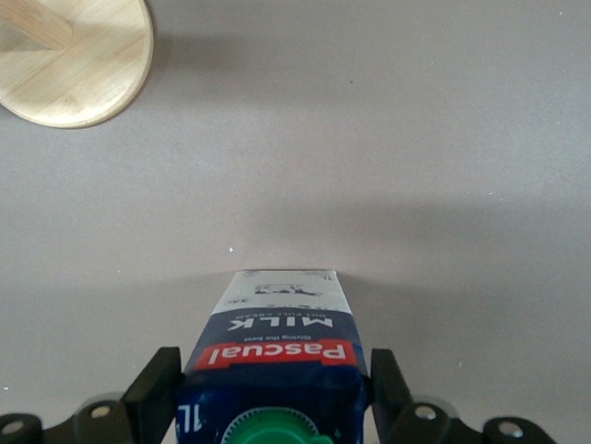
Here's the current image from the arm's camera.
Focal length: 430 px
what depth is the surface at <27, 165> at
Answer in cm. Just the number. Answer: 31.6
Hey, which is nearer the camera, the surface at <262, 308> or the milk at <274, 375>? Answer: milk at <274, 375>
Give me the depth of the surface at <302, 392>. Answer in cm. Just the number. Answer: 13.6
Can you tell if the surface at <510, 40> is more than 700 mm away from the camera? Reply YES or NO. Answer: NO.
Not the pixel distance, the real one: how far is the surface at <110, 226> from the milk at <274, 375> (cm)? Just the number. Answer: 22.6
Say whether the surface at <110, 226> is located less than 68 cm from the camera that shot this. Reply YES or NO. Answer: YES.
